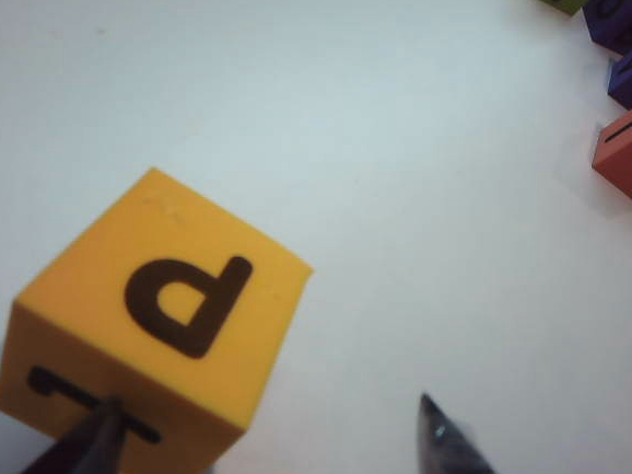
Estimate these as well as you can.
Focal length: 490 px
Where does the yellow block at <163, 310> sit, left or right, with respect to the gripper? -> left
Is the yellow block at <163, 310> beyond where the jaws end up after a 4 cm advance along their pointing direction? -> no
